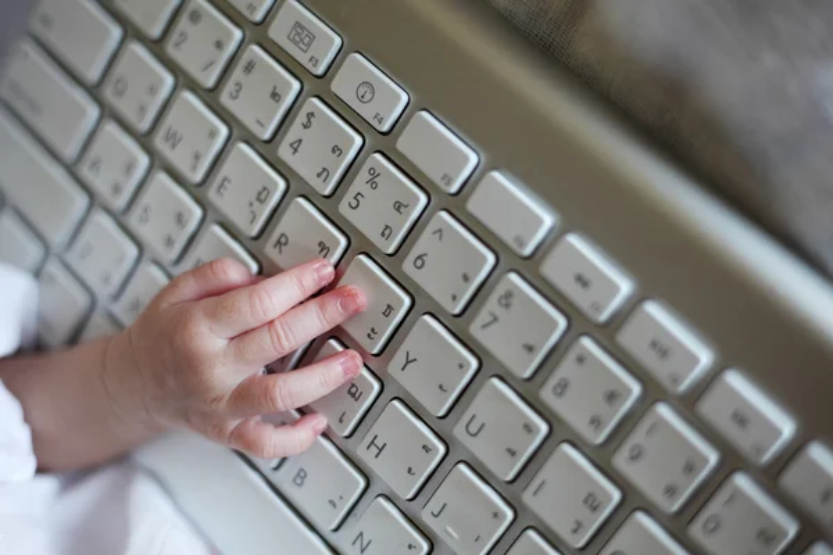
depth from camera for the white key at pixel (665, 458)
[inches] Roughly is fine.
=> Close to 9in.
